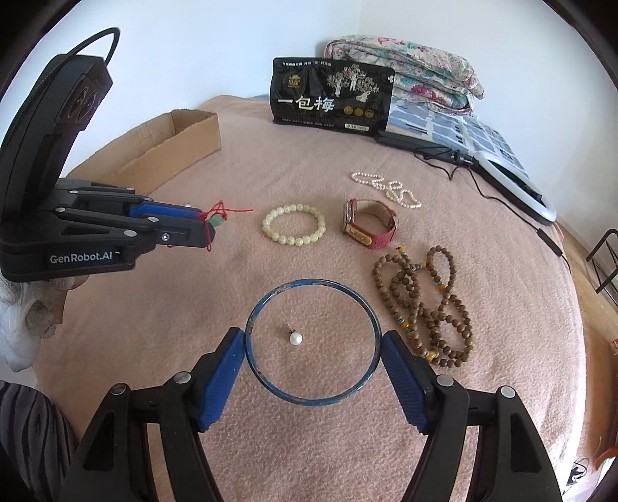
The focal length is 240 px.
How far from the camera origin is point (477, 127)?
0.812 m

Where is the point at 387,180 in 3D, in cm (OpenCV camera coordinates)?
(10.6, -12.2, 30.3)

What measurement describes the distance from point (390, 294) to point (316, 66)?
429mm

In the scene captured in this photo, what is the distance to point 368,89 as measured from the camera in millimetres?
342

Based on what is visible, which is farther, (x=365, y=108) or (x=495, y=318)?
(x=365, y=108)

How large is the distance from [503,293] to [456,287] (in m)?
0.072

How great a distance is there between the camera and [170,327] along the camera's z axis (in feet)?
0.527

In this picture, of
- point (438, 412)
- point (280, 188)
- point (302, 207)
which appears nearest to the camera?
point (438, 412)

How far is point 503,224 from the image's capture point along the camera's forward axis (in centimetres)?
27.6

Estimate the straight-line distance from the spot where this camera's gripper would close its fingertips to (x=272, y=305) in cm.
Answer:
6.0

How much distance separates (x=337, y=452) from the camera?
117 mm

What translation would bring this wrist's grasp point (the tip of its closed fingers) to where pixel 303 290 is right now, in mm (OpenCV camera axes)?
(-7, -19, 60)

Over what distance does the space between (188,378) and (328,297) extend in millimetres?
131

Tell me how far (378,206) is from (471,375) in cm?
19.0

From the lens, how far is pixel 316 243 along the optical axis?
0.221 m

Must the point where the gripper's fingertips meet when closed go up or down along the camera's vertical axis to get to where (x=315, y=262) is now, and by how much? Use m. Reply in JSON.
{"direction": "up", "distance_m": 0.041}

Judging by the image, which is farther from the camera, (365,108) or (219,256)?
(365,108)

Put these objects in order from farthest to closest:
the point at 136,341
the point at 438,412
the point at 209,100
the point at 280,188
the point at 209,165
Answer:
the point at 209,100 > the point at 209,165 > the point at 280,188 > the point at 136,341 > the point at 438,412

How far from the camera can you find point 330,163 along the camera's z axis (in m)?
0.319

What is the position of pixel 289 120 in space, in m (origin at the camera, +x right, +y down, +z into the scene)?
(-0.044, -0.303, 0.419)

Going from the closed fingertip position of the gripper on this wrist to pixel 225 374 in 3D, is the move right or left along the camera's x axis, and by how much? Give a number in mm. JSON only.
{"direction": "left", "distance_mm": 36}

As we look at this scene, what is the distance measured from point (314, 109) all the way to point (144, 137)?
341 mm

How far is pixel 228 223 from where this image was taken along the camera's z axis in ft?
0.761

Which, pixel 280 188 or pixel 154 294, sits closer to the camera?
pixel 154 294

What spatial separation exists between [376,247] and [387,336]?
0.125m

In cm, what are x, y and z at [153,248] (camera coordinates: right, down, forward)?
(-8.8, -1.1, 11.2)

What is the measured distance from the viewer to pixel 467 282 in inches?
7.97
